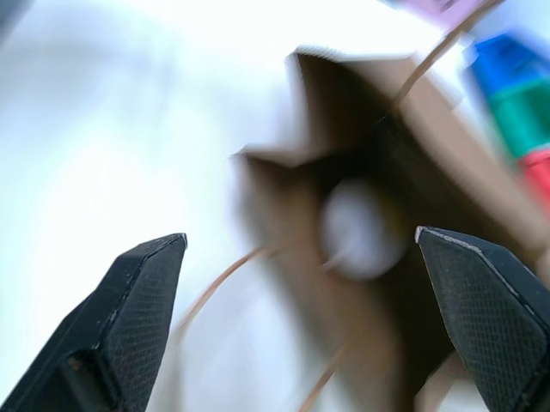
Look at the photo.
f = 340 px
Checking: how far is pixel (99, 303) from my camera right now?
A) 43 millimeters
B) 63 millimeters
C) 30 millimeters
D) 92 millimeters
B) 63 millimeters
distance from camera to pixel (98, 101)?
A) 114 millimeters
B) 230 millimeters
B) 230 millimeters
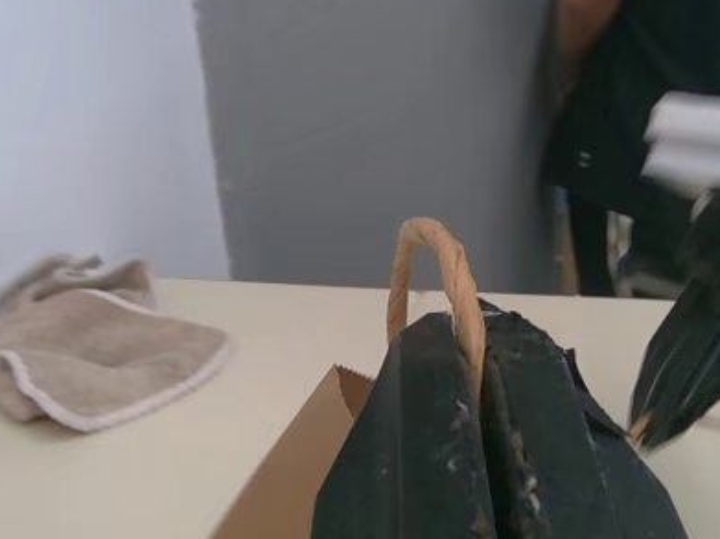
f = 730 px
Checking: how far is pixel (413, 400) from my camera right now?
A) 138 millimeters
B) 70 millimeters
B) 70 millimeters
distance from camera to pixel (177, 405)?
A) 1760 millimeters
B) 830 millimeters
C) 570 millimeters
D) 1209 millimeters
C) 570 millimeters
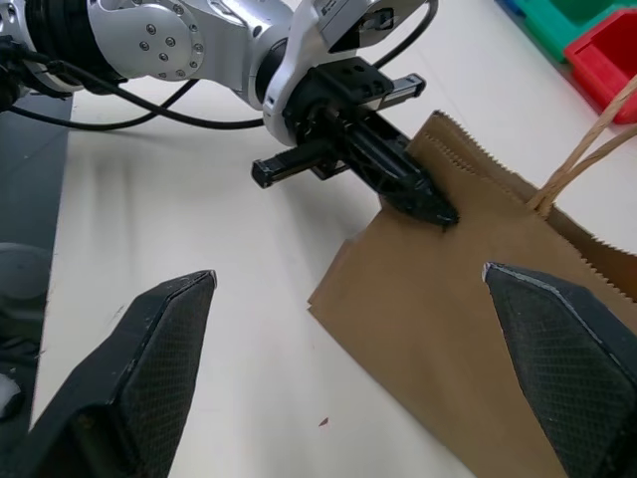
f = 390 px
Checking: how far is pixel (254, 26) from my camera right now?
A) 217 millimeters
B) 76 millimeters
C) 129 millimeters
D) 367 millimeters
A) 217 millimeters
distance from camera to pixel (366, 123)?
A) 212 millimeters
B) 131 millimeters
A) 212 millimeters
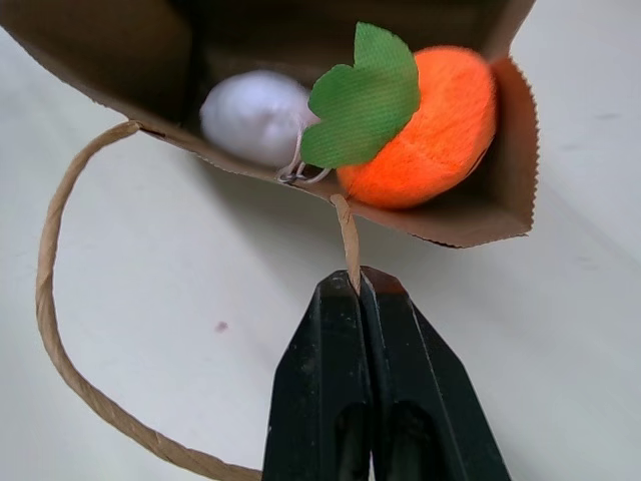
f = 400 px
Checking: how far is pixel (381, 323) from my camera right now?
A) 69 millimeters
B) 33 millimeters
A) 69 millimeters
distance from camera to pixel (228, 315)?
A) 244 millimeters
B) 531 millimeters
A) 244 millimeters
